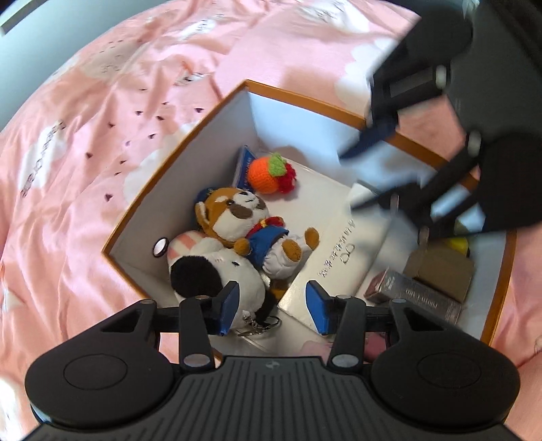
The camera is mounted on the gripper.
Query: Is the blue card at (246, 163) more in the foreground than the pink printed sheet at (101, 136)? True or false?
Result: True
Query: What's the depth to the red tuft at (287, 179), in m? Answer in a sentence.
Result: Along the camera's viewing axis, the red tuft at (287, 179) is 0.269 metres out.
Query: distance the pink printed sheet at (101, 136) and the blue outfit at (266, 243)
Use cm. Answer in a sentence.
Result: Between the pink printed sheet at (101, 136) and the blue outfit at (266, 243), the distance is 35.7 centimetres.
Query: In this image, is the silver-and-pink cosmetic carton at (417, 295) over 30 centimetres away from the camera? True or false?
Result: False
